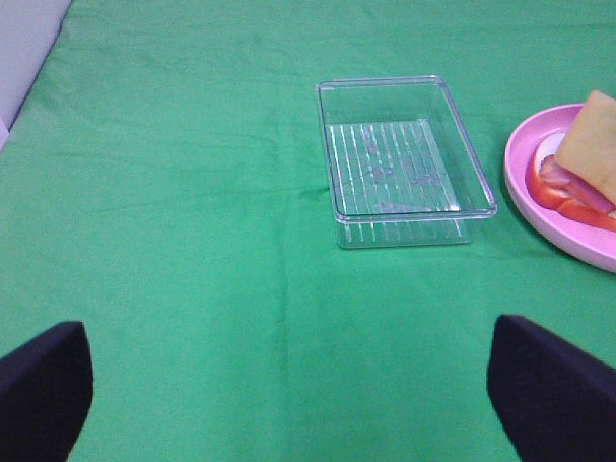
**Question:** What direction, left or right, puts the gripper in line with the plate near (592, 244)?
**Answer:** Pretty sure it's right.

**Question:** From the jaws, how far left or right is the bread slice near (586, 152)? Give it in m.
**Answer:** Probably 0.259 meters to the right.

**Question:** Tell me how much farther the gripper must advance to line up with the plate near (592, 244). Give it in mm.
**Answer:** About 298 millimeters, forward only.

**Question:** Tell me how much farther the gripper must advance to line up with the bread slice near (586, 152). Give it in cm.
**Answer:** 32.0 centimeters from the fingertips.

